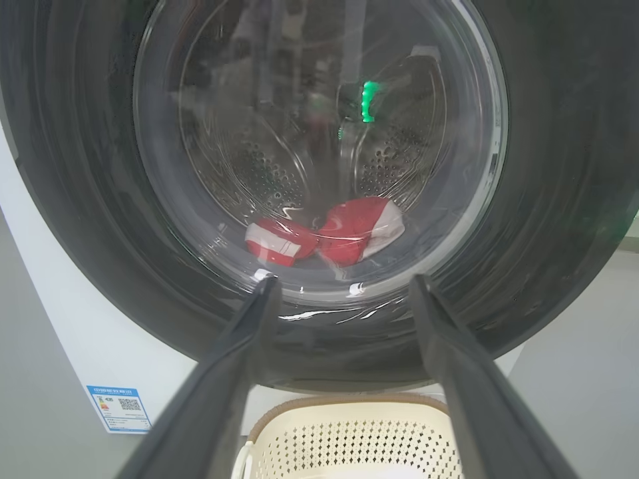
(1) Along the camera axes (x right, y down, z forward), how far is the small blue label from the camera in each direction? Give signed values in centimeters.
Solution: [-32.9, 21.5, 45.9]
